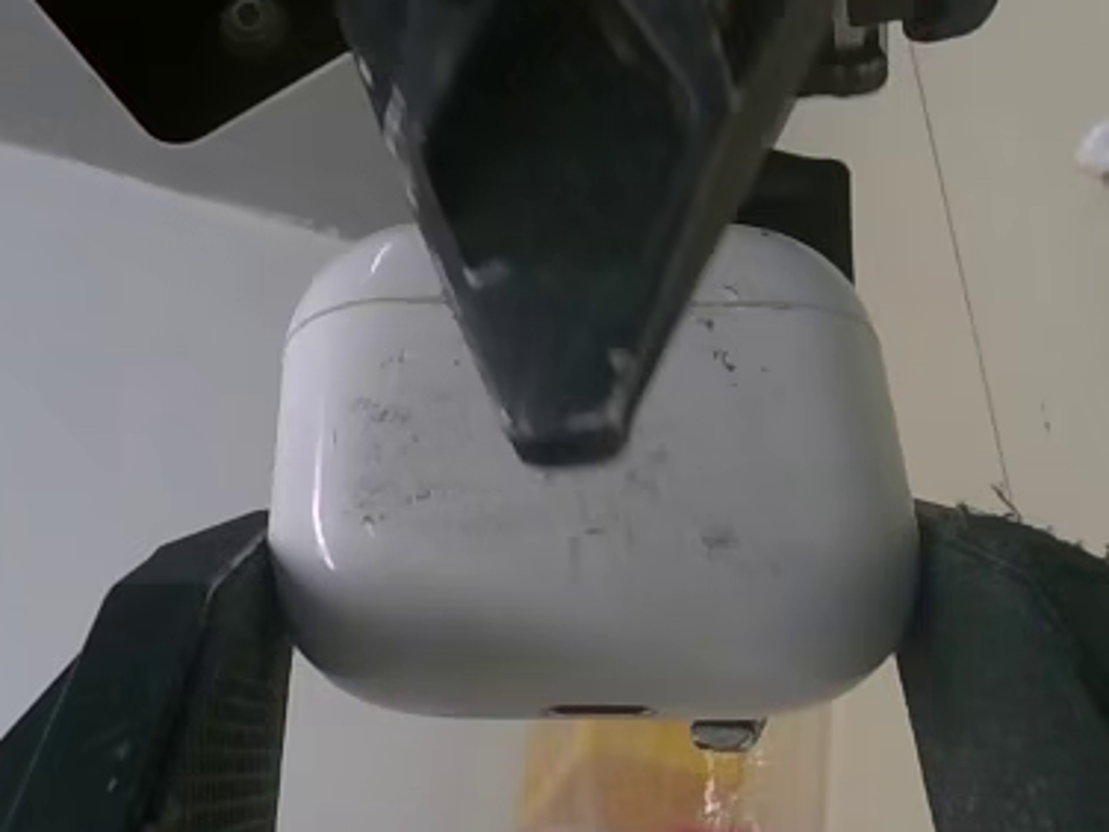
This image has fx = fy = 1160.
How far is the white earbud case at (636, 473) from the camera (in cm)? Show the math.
Real size ≈ 5.2 cm
Opposite edges: (272, 473), (904, 473)
Size in pixels = 904 − 272 = 632 px
Depth = focal length × real size ÷ size in pixels = 1160 × 5.2 ÷ 632 = 9.5 cm
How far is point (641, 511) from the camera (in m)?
0.089
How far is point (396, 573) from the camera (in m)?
0.089
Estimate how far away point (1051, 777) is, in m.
0.071
